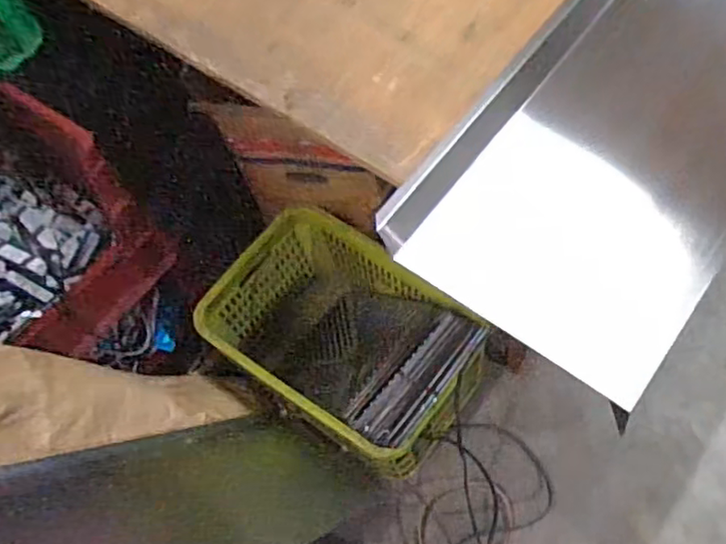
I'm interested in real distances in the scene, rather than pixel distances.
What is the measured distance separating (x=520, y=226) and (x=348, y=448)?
27.89 inches

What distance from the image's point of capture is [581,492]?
1264 millimetres

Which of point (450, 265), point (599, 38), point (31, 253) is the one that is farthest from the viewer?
point (31, 253)

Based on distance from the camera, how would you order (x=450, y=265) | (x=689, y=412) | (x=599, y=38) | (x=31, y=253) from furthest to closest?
(x=689, y=412), (x=31, y=253), (x=599, y=38), (x=450, y=265)

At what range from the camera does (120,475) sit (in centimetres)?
105.8

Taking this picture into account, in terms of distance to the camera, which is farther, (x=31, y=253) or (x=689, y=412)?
(x=689, y=412)

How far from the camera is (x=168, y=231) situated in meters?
1.354

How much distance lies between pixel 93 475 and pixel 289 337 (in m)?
0.523

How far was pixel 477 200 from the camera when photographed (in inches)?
32.21

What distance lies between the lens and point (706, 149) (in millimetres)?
885

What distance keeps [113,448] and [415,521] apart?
0.589 metres

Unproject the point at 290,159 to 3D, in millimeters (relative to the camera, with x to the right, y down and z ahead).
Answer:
(-126, -207, 1308)

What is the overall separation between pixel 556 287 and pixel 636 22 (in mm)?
388

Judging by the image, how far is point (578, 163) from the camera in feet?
2.774

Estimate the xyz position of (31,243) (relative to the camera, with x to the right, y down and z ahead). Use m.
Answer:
(-0.528, -0.033, 1.168)

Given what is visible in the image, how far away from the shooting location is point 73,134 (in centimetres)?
117.1

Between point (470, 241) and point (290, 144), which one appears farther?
point (290, 144)

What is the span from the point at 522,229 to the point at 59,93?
0.791 metres

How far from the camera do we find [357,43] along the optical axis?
0.944 metres

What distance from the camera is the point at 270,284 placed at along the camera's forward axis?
4.587ft

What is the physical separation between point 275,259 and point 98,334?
0.357 meters

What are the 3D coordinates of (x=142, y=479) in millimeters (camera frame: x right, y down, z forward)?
(-358, 350, 1094)

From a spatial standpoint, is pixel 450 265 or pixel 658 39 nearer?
pixel 450 265
